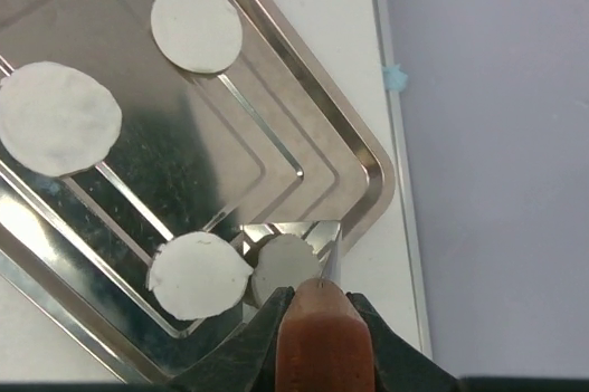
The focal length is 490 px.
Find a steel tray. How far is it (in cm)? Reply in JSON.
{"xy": [247, 146], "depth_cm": 36.3}
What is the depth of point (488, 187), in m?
0.387
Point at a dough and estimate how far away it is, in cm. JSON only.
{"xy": [57, 111], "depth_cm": 30.7}
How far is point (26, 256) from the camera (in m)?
0.299
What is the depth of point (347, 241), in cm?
39.0
